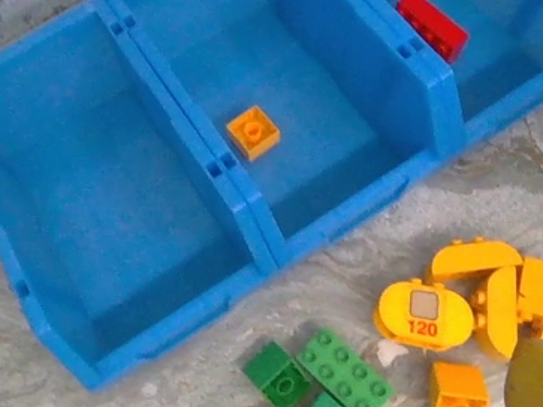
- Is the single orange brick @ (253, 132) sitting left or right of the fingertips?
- For alignment with the single orange brick @ (253, 132), the direction of travel is right.
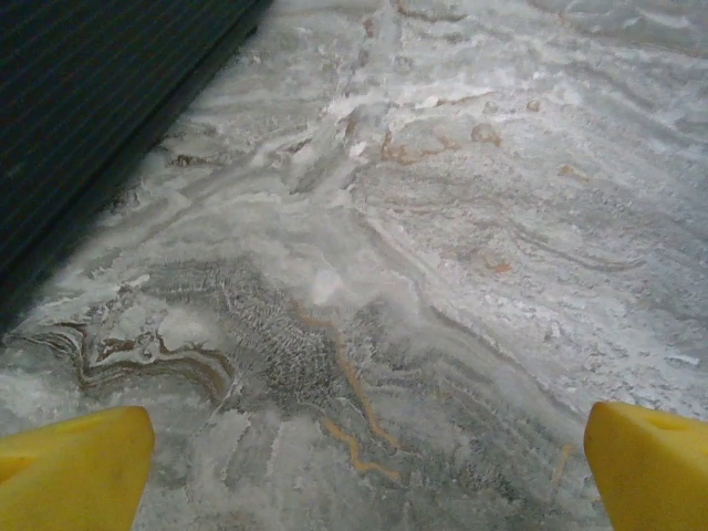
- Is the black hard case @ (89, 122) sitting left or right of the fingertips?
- For alignment with the black hard case @ (89, 122), the direction of travel is left.
